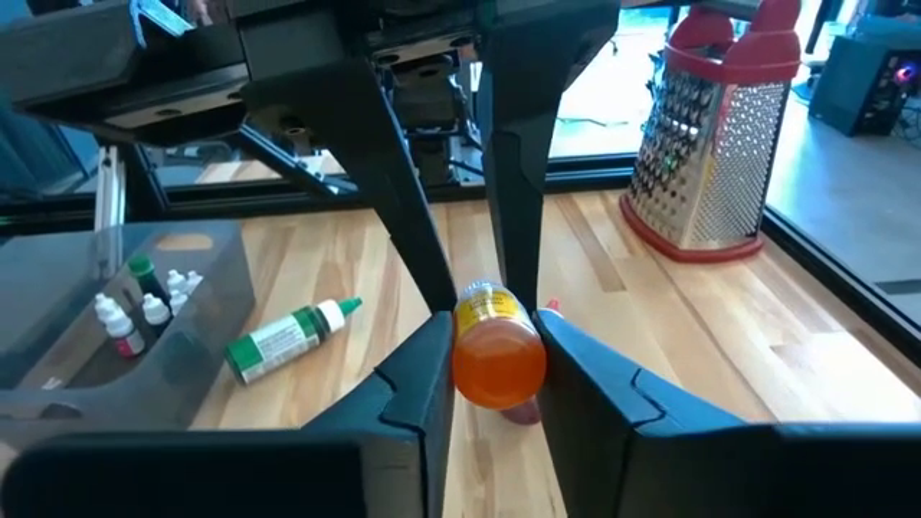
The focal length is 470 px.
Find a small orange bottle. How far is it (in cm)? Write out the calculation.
Position in the image: (497, 354)
Opposite edges: (454, 345), (543, 345)
Size in pixels = 543 - 454 = 89 px
True size: about 1.7 cm
Depth = focal length * true size / size in pixels = 470 * 1.7 / 89 = 9.0 cm
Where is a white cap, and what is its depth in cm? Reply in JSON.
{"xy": [154, 308], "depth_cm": 40.1}
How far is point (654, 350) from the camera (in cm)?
38.6
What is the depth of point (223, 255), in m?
0.402
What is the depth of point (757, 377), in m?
0.358
